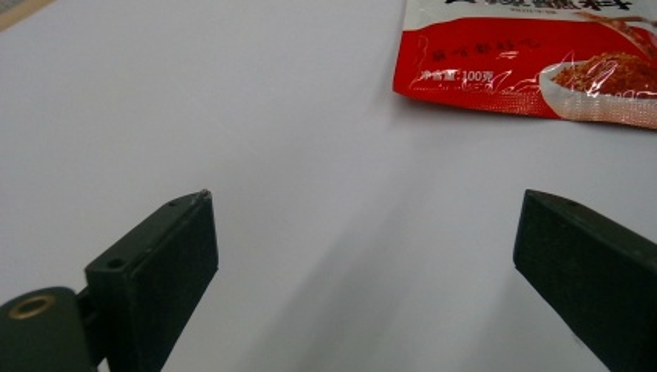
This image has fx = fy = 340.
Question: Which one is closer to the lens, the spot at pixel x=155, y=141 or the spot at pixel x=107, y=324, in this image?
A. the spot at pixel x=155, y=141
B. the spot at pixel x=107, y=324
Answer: B

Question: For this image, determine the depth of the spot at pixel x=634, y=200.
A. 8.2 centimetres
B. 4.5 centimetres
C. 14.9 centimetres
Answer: C

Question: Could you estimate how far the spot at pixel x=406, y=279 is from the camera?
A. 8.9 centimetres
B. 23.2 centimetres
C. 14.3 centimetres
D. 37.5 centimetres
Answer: C

